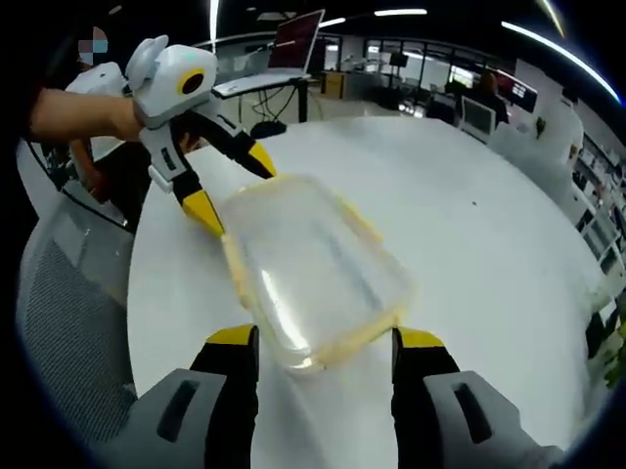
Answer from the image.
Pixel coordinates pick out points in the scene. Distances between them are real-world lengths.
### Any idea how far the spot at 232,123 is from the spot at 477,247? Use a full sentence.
The real-world distance between the spot at 232,123 and the spot at 477,247 is approximately 0.361 m.

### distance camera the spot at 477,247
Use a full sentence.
Measured from the camera, the spot at 477,247 is 0.245 m away.

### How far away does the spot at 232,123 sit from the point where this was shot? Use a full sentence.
The scene depth at the spot at 232,123 is 0.183 m.

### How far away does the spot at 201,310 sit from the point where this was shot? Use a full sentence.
The spot at 201,310 has a depth from the camera of 0.182 m.

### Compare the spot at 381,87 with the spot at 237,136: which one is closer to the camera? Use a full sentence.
From the camera's viewpoint, the closer of the spot at 381,87 and the spot at 237,136 is the spot at 237,136.

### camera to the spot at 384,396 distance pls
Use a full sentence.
From the lens, the spot at 384,396 is about 0.134 m away.

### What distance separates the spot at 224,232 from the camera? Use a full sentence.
The camera is separated from the spot at 224,232 by 0.170 m.

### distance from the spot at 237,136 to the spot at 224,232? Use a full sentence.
Taking depth into account, the spot at 237,136 and the spot at 224,232 are 0.103 m apart.

